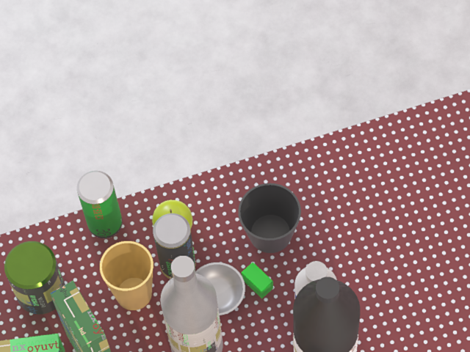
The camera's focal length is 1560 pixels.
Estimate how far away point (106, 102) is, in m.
3.383
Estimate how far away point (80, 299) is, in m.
2.123
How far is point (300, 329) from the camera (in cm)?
203.2
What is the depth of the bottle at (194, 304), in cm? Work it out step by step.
Actual size ≈ 7.4 cm
Edge pixels: (162, 309), (217, 301)
Apparent size = √((217 − 162)² + (309 − 301)²) = 56 px
Distance from the camera = focal length × actual size / apparent size = 1560 × 7.4 / 56 = 206.1 cm
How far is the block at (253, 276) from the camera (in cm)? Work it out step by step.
Actual size ≈ 4.7 cm
Edge pixels: (245, 268), (268, 291)
Apparent size = √((268 − 245)² + (291 − 268)²) = 33 px
Distance from the camera = focal length × actual size / apparent size = 1560 × 4.7 / 33 = 222.2 cm
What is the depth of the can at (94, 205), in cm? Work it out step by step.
Actual size ≈ 5.2 cm
Edge pixels: (82, 208), (117, 200)
Apparent size = √((117 − 82)² + (208 − 200)²) = 36 px
Distance from the camera = focal length × actual size / apparent size = 1560 × 5.2 / 36 = 225.3 cm
